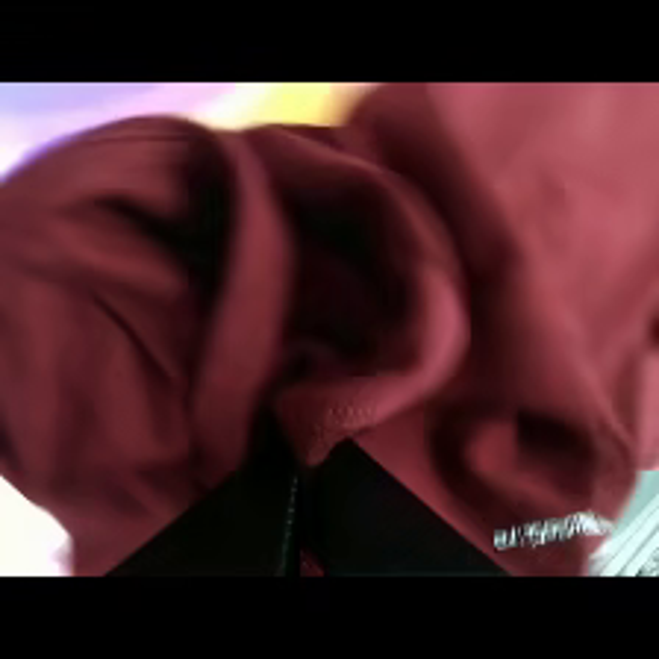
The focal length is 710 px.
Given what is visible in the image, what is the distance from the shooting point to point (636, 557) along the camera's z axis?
0.588 metres

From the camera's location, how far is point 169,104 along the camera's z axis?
6.19 inches

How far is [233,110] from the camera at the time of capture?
169 mm

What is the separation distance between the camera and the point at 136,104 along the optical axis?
5.99 inches

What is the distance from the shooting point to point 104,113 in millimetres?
149
